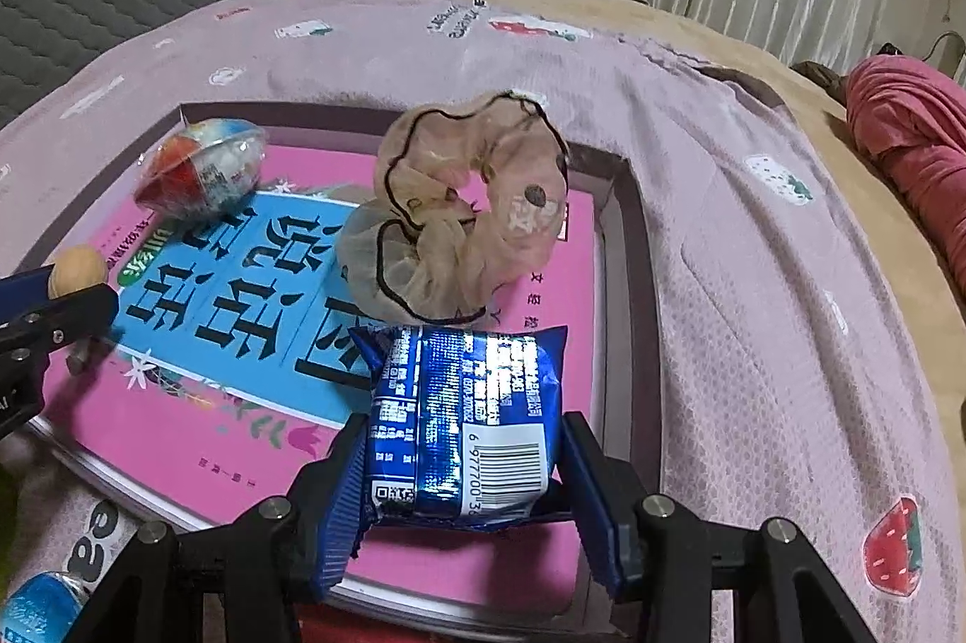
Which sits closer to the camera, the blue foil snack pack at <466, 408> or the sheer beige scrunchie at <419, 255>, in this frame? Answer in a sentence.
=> Of the blue foil snack pack at <466, 408> and the sheer beige scrunchie at <419, 255>, the camera is closer to the blue foil snack pack.
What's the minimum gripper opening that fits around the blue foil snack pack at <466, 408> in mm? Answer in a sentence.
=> The physical width of the blue foil snack pack at <466, 408> comes out to 49 millimetres.
